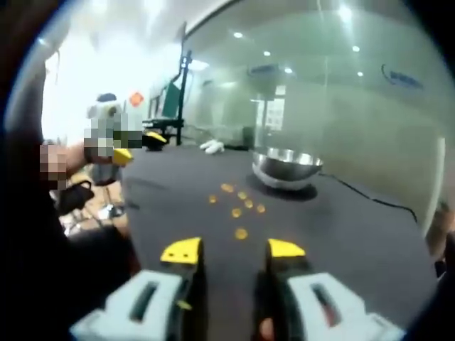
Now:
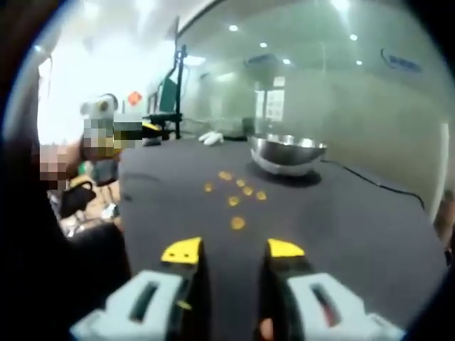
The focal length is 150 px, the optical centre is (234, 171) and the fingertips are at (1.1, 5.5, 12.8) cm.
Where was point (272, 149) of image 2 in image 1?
[272, 165]
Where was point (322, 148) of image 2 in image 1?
[319, 165]
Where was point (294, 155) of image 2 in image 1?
[292, 172]
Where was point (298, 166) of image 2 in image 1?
[296, 182]
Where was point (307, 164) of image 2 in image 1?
[304, 180]
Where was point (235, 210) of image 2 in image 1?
[238, 222]
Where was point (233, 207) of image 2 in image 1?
[236, 219]
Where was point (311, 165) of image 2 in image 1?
[309, 180]
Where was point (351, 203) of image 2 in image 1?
[346, 217]
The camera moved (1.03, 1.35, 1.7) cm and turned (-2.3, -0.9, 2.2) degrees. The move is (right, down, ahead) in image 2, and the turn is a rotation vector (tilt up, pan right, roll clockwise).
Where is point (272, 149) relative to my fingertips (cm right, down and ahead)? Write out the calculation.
Same point in image 1: (272, 165)
Lens distortion: small
Corrected for the turn = (272, 165) rotated by (2.3, 0.9, -2.2) degrees = (274, 157)
Disparity in y = 157 - 149 = 8 px, too small to triangulate
Estimated depth ≈ 28.4 cm
Right of the camera ≈ 7.6 cm
Down from the camera ≈ -4.4 cm
Offset = (right, down, depth) - fingertips = (7.6, -4.4, 28.4) - (1.1, 5.5, 12.8) = (6.5, -9.9, 15.6) cm
Would the fingertips close on that exact spot? no
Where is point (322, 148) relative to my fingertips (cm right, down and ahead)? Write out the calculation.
Same point in image 1: (319, 165)
Lens distortion: too large to triangulate
Estimated depth ≈ 27.1 cm
Right of the camera ≈ 18.5 cm
Down from the camera ≈ -5.0 cm
Offset = (right, down, depth) - fingertips = (18.5, -5.0, 27.1) - (1.1, 5.5, 12.8) = (17.4, -10.5, 14.3) cm
Would the fingertips close on that exact spot? no
